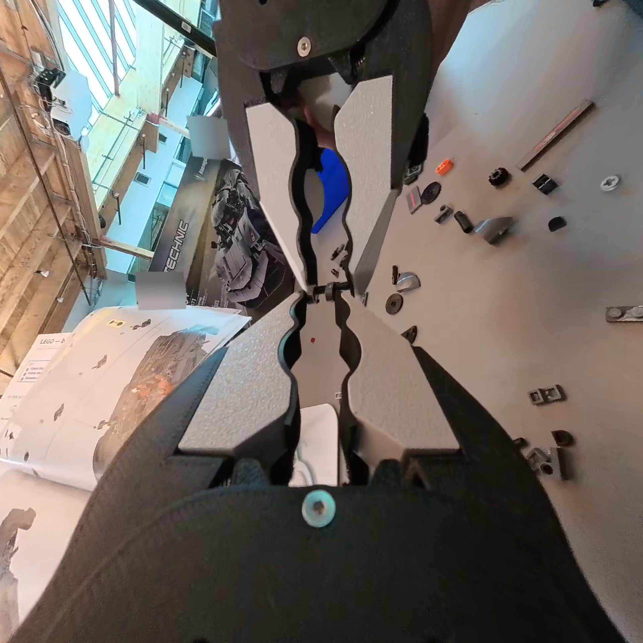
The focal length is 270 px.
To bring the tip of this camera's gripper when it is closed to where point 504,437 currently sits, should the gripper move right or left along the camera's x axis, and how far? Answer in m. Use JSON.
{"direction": "right", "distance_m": 0.044}

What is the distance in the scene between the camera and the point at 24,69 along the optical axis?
3.28 m

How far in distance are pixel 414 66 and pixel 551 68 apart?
20.9cm

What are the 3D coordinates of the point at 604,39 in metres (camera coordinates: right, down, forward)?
(0.193, -0.193, 0.184)

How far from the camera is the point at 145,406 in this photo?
0.837ft

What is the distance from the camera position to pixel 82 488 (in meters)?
0.24

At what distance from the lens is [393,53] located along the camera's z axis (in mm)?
103

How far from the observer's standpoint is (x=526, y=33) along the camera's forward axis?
9.43 inches

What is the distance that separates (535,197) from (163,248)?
510mm

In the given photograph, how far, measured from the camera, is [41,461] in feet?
0.83

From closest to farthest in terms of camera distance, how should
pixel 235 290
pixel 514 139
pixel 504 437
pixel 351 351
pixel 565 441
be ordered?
pixel 504 437 < pixel 351 351 < pixel 565 441 < pixel 514 139 < pixel 235 290

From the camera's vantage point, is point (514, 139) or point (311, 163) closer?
point (311, 163)

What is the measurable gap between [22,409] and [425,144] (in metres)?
0.45

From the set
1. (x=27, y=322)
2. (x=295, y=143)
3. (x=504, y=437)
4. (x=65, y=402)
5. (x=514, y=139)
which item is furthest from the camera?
(x=27, y=322)

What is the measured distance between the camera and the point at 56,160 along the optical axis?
4493mm

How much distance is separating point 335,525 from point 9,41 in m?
5.82

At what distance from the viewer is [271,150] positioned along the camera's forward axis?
0.13 metres

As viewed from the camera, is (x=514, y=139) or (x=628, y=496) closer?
(x=628, y=496)

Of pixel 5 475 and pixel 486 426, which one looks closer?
pixel 486 426

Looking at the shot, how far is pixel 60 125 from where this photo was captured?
10.837 ft

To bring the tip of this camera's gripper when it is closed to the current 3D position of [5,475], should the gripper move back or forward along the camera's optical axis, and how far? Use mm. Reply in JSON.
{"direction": "forward", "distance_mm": 131}

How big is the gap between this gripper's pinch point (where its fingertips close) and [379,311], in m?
0.18

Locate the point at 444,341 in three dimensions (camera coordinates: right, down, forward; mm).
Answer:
(106, 17, 232)

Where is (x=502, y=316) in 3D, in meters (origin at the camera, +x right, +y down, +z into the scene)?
(0.132, -0.004, 0.197)

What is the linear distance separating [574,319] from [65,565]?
0.23 m

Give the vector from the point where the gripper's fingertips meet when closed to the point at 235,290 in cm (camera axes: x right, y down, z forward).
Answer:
(-16.4, -4.4, 36.2)

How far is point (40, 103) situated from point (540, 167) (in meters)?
5.85
